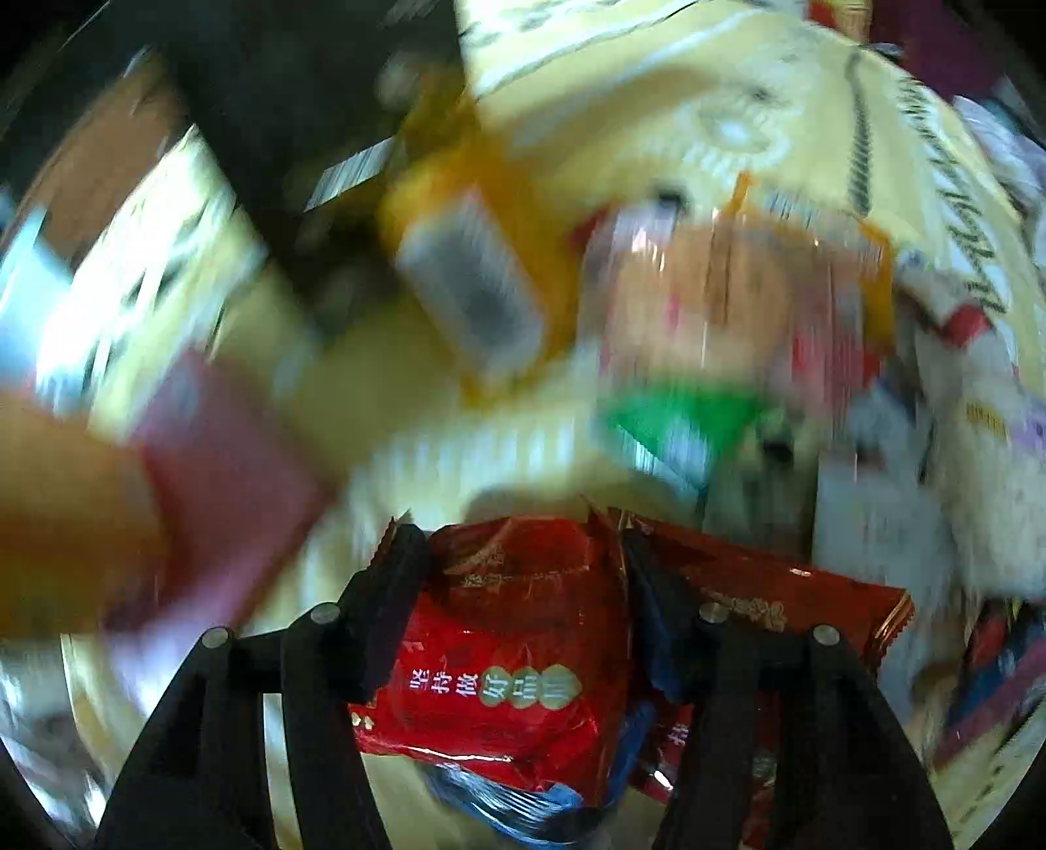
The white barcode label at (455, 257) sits 9.4 cm from the camera.
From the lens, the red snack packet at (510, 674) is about 7.7 cm away.
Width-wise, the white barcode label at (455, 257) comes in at 2.7 cm.
